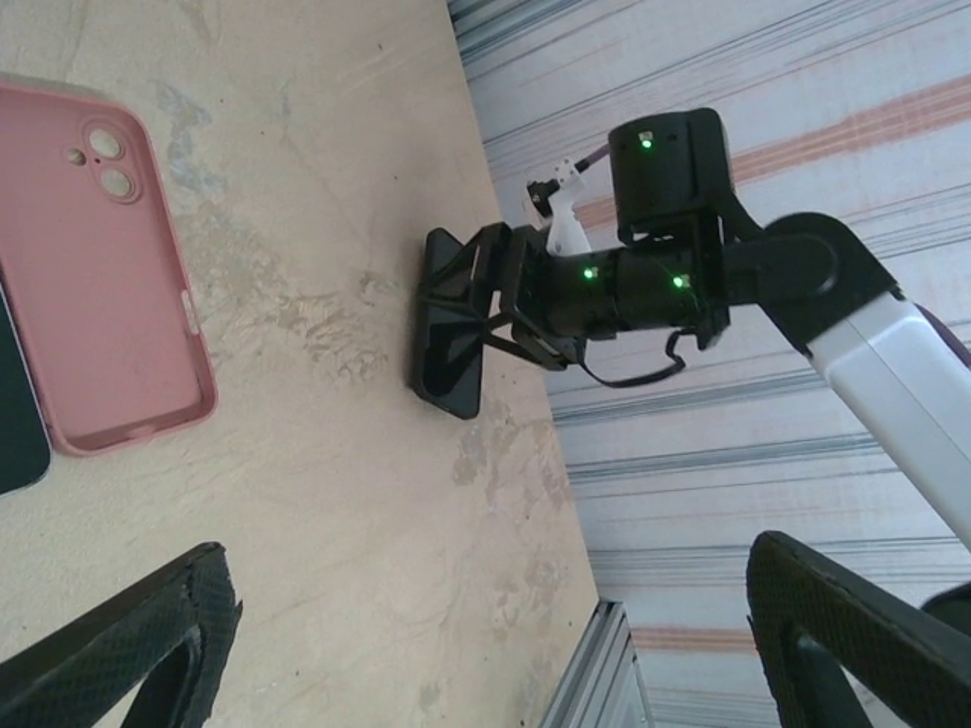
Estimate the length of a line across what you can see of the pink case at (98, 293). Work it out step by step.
Physical size ≈ 15.1 cm
Edges: (44, 92), (138, 436)
Size in pixels = √((138 - 44)² + (436 - 92)²) = 357 px
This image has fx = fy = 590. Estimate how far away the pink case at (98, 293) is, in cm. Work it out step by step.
Depth = focal length · physical size / size in pixels = 590 · 15.1 / 357 = 25.0 cm
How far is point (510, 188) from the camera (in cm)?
69.9
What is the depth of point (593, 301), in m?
0.384
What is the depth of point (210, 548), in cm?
9.2
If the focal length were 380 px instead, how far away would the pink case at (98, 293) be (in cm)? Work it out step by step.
Depth = focal length · physical size / size in pixels = 380 · 15.1 / 357 = 16.1 cm
